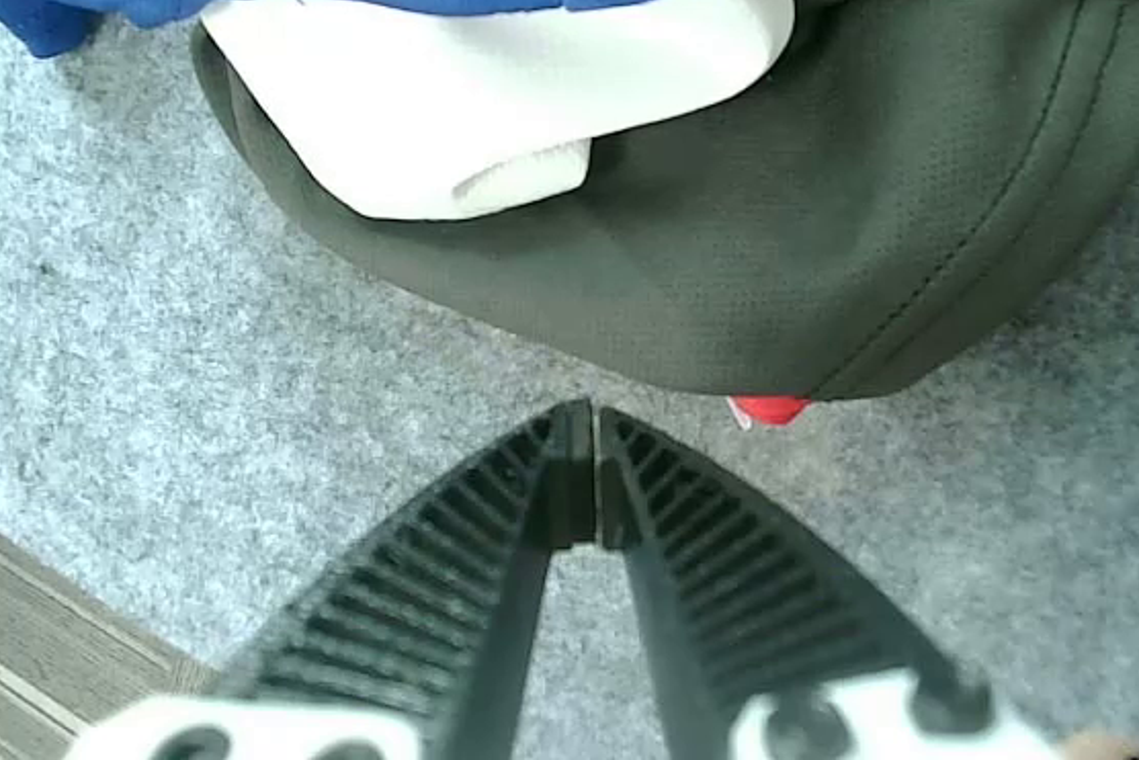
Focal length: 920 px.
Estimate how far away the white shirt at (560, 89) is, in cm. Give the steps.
Real span ≈ 8.5 cm
Edges: (267, 115), (767, 71)
Apparent span = sqrt((767 - 267)^2 + (115 - 71)^2) = 502 px
Distance from the camera = focal length * real span / apparent span = 920 * 8.5 / 502 = 15.6 cm
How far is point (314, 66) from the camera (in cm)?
14.6
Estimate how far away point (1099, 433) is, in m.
0.17
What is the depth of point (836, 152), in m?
0.15
